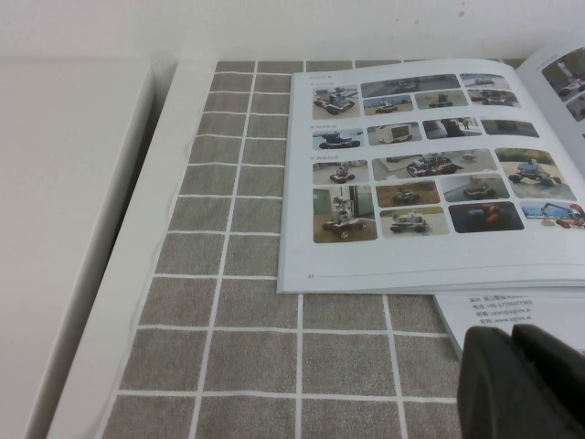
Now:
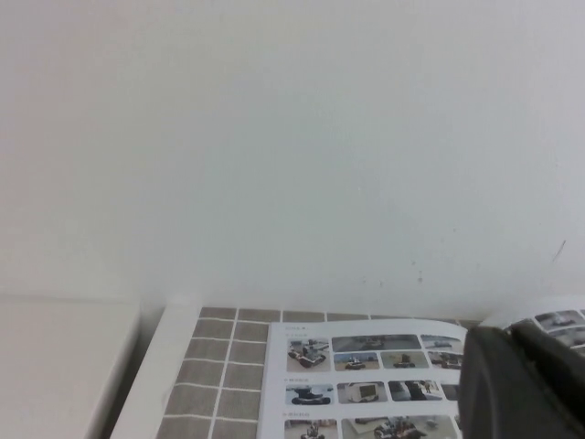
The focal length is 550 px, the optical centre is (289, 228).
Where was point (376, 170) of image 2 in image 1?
out of view
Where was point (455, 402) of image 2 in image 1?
[496, 137]
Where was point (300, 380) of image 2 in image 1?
[327, 126]
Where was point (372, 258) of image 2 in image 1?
out of view
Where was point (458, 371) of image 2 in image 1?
[500, 107]
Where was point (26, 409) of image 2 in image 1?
[46, 164]
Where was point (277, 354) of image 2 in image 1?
[302, 103]
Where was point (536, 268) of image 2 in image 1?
out of view
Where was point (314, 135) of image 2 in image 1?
out of view
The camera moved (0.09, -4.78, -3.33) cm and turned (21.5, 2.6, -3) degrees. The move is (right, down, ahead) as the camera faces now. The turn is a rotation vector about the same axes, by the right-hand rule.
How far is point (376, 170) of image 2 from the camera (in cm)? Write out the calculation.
Same point in image 1: out of view, so can't triangulate
Estimated depth ~ 56.8 cm
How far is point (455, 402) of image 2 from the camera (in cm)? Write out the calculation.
Same point in image 1: (496, 137)
Lens distortion: small
Without the rotation = (496, 137) rotated by (-21.5, -2.6, 3) degrees = (469, 356)
Parallax in y = 356 - 402 = -46 px
Pixels from centre = 356 - 228 = 128 px
Depth = (focal length * move down - pixels from centre * move ahead) / parallax = (550 * (-4.78) - 128 * (-3.33)) / (-46) = (-2629 - (-426.24)) / (-46) = -2202.76 / (-46) = 47.9 cm
